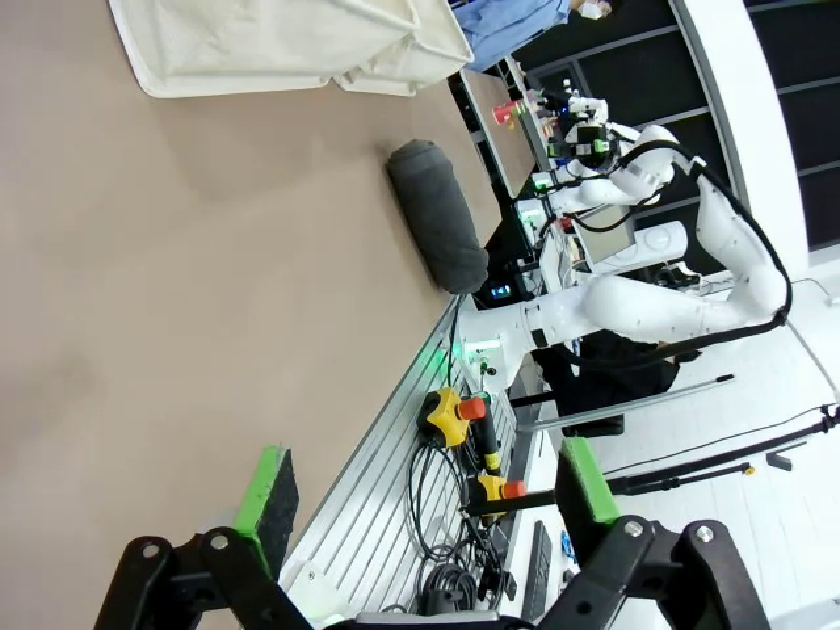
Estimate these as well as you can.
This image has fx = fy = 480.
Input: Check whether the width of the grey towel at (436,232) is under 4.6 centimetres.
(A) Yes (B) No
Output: B
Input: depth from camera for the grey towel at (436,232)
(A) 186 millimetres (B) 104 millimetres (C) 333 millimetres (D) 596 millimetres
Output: D
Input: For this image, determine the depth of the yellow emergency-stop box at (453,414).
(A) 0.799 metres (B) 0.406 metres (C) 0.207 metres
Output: A
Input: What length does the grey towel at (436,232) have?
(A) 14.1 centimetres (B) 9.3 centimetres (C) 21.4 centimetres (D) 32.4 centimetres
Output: C
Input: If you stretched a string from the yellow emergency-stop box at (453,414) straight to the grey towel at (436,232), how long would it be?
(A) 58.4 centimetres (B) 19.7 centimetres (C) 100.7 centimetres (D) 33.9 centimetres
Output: D
